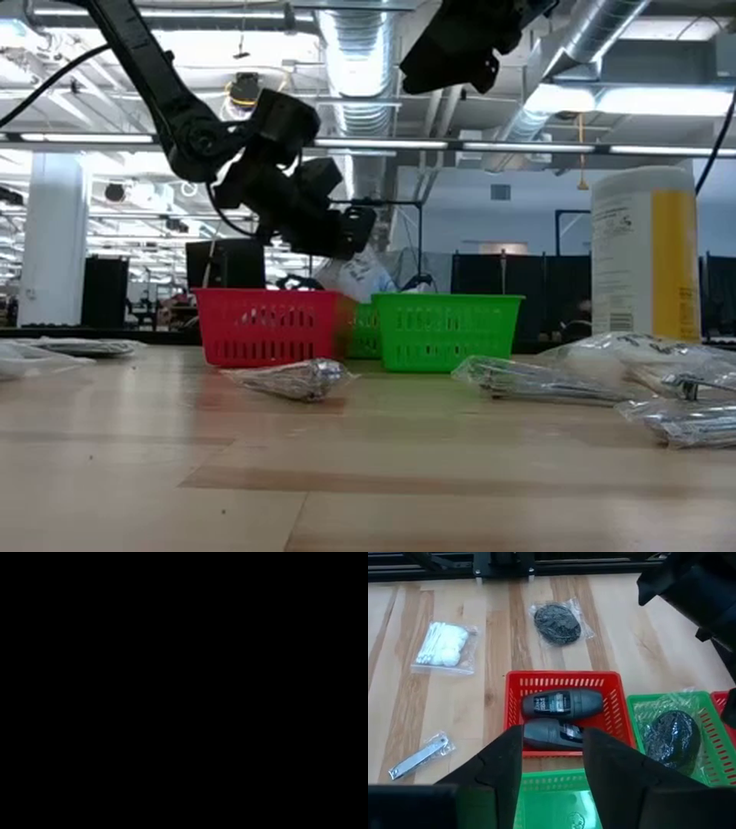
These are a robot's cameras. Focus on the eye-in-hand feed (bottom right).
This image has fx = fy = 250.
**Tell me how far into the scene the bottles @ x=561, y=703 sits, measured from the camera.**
About 33.4 centimeters.

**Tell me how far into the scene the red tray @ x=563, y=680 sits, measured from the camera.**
About 34.7 centimeters.

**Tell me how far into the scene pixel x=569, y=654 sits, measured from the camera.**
About 42.7 centimeters.

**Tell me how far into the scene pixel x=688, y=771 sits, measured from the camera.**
About 33.2 centimeters.

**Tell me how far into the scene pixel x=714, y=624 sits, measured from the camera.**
About 23.2 centimeters.

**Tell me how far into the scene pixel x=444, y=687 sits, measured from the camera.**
About 37.2 centimeters.

